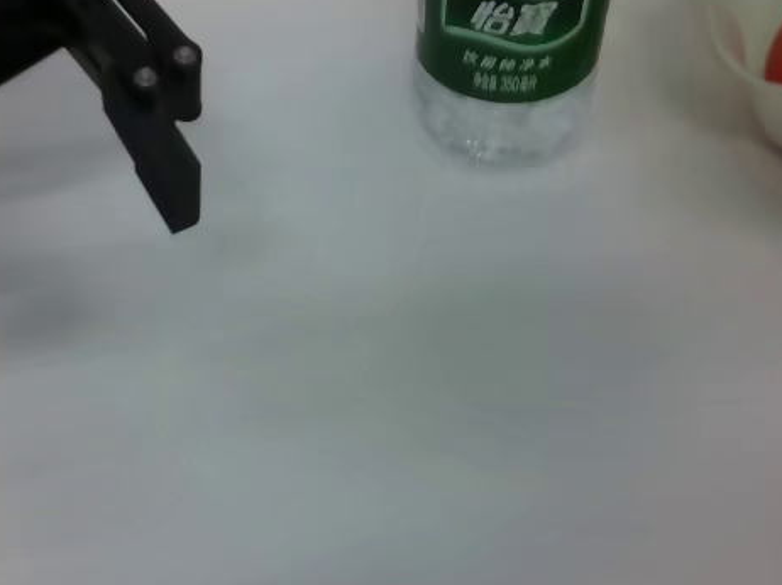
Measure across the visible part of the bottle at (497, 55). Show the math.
True span ≈ 5.6 cm
Opposite edges: (415, 51), (596, 60)
Span in pixels = sqrt((596 - 415)^2 + (60 - 51)^2) = 181 px
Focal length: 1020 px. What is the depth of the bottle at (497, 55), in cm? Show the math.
Distance from the camera = focal length * true span / span in pixels = 1020 * 5.6 / 181 = 31.6 cm
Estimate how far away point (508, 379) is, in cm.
29.1
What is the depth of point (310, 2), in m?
0.400
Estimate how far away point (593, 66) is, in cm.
32.5
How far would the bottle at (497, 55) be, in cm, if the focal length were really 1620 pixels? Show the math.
Distance from the camera = focal length * true span / span in pixels = 1620 * 5.6 / 181 = 50.1 cm
